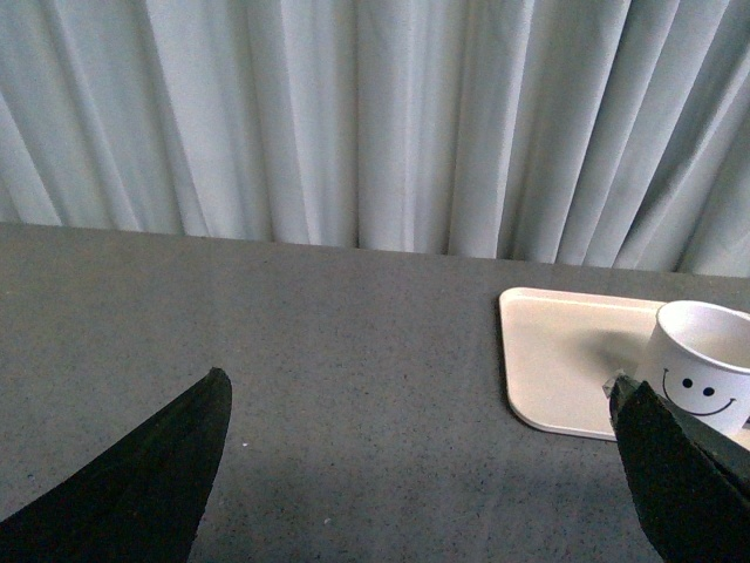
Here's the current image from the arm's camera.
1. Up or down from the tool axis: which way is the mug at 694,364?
down
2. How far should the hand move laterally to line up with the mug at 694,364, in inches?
right 9 in
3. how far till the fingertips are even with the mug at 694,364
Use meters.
~0.19 m
